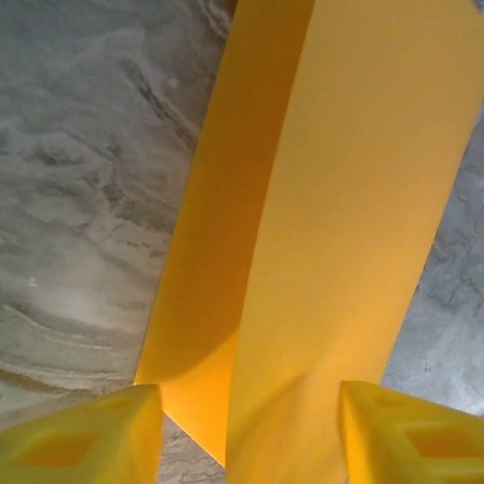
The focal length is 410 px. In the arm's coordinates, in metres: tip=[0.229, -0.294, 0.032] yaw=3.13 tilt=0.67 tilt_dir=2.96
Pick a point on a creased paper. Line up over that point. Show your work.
Creased paper: at (340, 208)
Spot straight below the gripper: (246, 403)
Gap right in the picture ≈ 0.029 m
Gap up in the picture ≈ 0.039 m
Picture right, in the arm's axes = (cos(yaw), sin(yaw)) = (cos(3.13), sin(3.13)) = (-1.000, 0.012)
Picture up, in the arm's axes = (-sin(yaw), cos(yaw)) = (-0.012, -1.000)
Move = gap right * picture right + gap up * picture up = 0.029 * (-1.000, 0.012) + 0.039 * (-0.012, -1.000) = (-0.029, -0.039) m
Goal = tip + move = (0.229, -0.294) + (-0.029, -0.039) = (0.200, -0.333) m
Length of the move = sqrt((-0.029)^2 + (-0.039)^2) = 0.049 m
Already lined up (within 0.02 m)? 0.049 >= 0.02, so no
